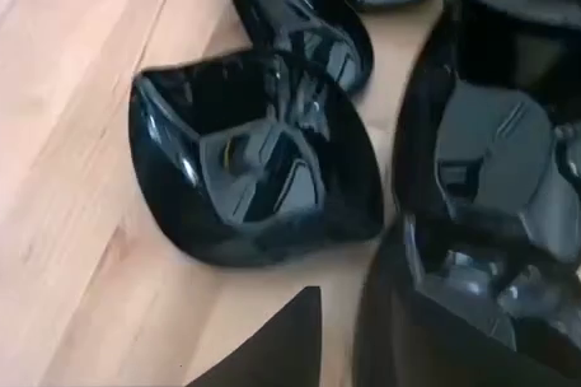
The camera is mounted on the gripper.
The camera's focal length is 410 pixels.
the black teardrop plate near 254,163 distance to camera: 14.4 centimetres.
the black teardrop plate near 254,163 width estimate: 8.4 centimetres.
